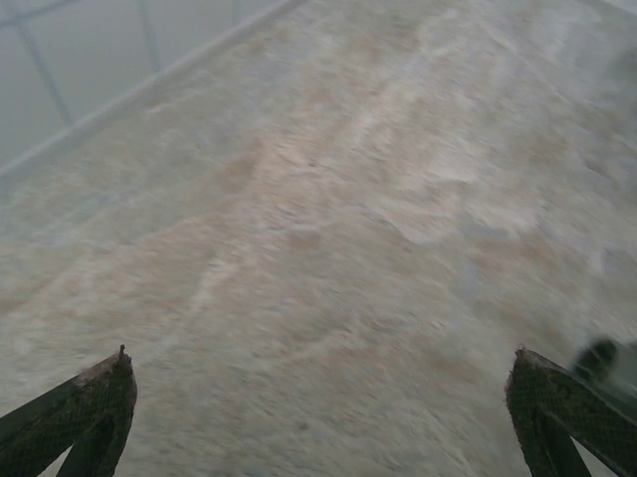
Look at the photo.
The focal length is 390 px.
Q: depth from camera for the surface at (546, 429)
Use m. Format: JSON
A: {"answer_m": 0.083}
Q: depth from camera for the surface at (393, 215)
Use m. Format: JSON
A: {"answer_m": 0.181}
Q: depth from camera for the surface at (50, 164)
Use m. Format: JSON
A: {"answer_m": 0.170}
Q: depth from camera for the surface at (560, 440)
Use m. Format: JSON
A: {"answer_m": 0.082}
Q: depth from camera for the surface at (329, 17)
Use m. Format: JSON
A: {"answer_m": 0.265}
Q: depth from camera for the surface at (39, 151)
Use m. Format: JSON
A: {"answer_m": 0.226}
Q: What is the Euclidean distance between the surface at (560, 440) and the surface at (277, 170) in m? Format: JSON
A: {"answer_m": 0.147}
